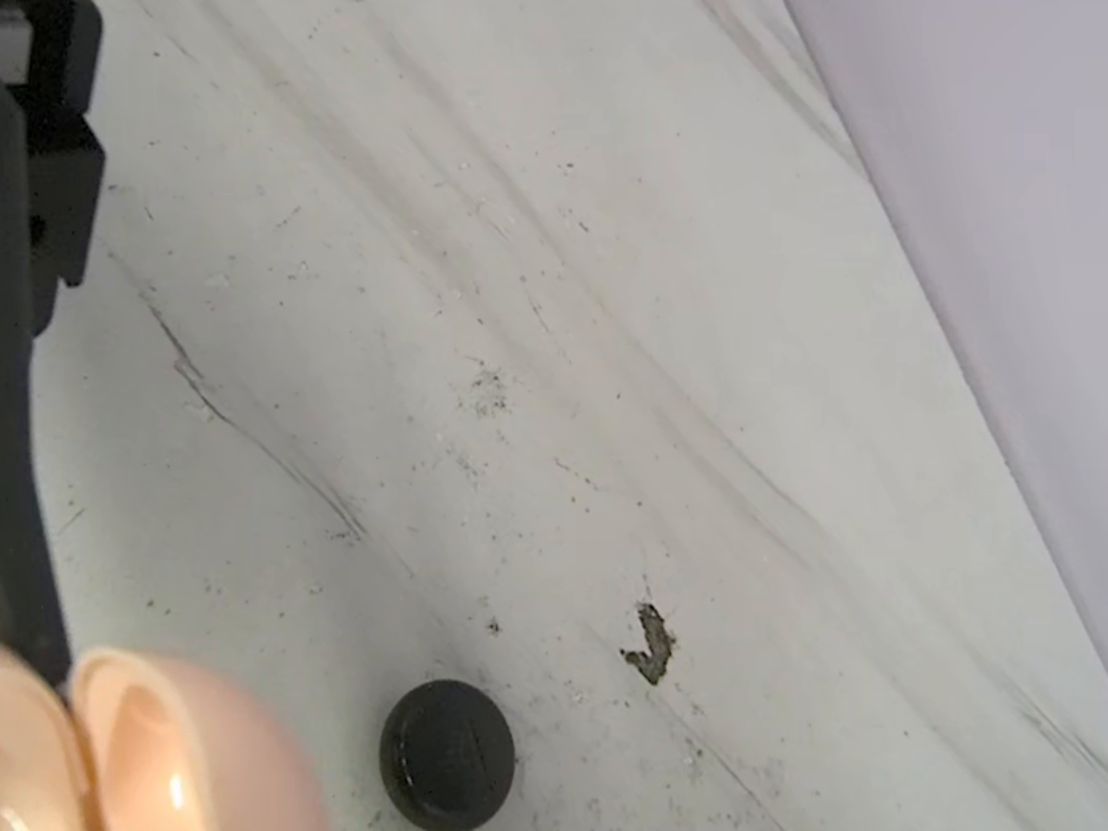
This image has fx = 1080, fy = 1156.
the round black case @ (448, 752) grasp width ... 1.9 inches
